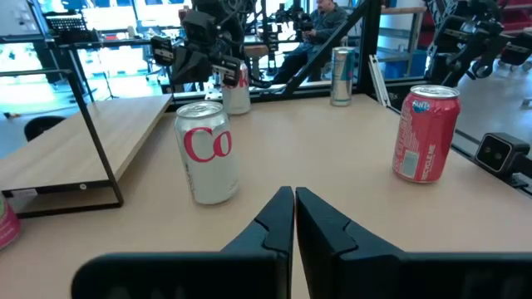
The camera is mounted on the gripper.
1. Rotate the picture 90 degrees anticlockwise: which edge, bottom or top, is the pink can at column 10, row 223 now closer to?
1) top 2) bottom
2
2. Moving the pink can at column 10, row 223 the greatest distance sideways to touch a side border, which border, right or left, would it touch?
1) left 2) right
2
